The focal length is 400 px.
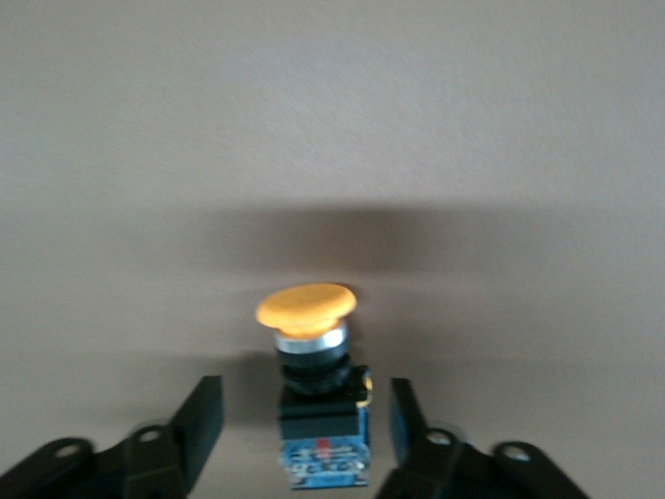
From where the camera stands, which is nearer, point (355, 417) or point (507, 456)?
point (507, 456)

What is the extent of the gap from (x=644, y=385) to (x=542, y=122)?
0.123 meters

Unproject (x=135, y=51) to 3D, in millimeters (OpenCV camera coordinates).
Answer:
(-83, -83, 165)

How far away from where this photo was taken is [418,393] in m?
0.183

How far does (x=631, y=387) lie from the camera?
0.572 feet

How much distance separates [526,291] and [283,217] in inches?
4.28

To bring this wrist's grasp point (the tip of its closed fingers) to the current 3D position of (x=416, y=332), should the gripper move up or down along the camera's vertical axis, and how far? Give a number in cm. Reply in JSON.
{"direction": "up", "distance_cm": 2.4}

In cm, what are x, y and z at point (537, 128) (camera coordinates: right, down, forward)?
(8.1, -4.9, 15.9)

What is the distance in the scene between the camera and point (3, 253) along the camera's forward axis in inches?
7.30

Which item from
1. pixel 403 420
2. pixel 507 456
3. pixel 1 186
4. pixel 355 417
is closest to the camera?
pixel 507 456

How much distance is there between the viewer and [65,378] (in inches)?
7.65

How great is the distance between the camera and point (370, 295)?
0.177 metres

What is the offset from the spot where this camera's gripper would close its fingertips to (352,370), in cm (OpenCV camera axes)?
(1.8, -0.8, 1.0)

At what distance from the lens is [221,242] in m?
0.177

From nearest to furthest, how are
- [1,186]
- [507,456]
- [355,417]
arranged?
[507,456], [355,417], [1,186]

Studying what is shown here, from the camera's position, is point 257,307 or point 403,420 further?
point 257,307

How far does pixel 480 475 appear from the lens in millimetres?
103

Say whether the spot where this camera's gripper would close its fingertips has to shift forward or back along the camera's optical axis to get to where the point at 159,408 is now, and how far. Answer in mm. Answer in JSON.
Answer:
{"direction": "forward", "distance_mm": 30}

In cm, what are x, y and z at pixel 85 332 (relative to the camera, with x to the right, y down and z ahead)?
(-11.8, 3.8, 18.9)

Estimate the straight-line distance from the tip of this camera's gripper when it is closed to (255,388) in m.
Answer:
0.037

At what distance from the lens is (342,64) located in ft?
0.527

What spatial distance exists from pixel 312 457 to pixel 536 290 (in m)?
0.117

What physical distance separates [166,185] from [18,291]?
91 mm

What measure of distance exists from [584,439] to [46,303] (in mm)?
257

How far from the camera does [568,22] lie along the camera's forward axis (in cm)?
15.2

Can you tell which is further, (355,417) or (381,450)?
(381,450)

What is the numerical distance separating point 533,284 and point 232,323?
13.3 cm
